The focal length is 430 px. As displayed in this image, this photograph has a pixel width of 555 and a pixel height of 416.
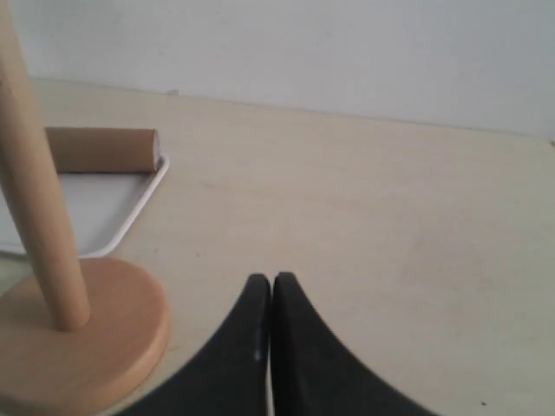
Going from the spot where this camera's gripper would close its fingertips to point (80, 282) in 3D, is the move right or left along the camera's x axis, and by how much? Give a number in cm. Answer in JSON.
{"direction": "left", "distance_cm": 12.7}

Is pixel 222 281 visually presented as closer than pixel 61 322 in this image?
No

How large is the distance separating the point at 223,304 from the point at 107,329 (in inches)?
3.43

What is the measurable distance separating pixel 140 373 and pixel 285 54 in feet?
1.568

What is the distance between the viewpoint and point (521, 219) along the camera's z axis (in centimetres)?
47.8

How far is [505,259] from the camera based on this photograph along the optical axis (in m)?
0.418

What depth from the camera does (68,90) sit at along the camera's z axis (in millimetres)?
669

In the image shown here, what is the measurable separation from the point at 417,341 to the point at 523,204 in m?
0.268

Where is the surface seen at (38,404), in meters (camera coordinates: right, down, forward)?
(-0.139, 0.125, 0.251)

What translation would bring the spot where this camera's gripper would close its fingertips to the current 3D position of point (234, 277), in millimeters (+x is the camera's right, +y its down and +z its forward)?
(-35, 44, 248)

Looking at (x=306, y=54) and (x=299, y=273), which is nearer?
(x=299, y=273)

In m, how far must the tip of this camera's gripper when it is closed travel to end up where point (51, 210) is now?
0.170

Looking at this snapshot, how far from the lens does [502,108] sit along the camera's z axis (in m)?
0.632

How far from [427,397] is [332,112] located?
0.459 metres

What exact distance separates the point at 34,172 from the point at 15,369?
13.6cm

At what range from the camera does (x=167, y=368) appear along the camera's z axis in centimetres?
29.4

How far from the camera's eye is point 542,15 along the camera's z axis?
54.9 centimetres

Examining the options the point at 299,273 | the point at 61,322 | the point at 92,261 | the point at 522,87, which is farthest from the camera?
the point at 522,87

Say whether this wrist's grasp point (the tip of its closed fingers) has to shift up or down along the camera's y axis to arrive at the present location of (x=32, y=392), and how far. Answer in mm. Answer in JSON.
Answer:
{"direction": "down", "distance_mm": 88}

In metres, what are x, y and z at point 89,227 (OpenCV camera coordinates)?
(-0.177, 0.036, 0.409)

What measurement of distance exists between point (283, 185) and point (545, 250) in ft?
0.914

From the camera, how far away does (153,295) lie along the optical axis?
32.4cm

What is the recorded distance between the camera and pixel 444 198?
0.500 meters

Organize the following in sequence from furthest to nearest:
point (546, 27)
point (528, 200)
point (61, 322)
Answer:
point (546, 27)
point (528, 200)
point (61, 322)

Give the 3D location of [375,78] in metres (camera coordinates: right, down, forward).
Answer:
(0.146, -0.163, 0.626)

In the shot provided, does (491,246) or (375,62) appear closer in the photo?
(491,246)

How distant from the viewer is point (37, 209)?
0.754ft
